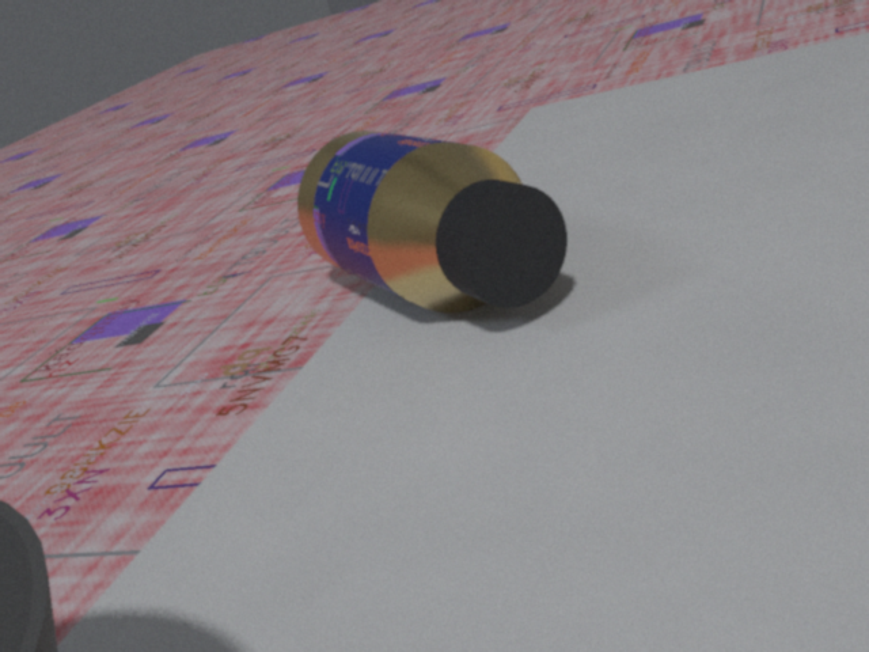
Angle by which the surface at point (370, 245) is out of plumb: 10°
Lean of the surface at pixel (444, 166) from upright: 63°
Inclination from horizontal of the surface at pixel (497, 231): 90°
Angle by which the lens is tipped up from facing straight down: 68°
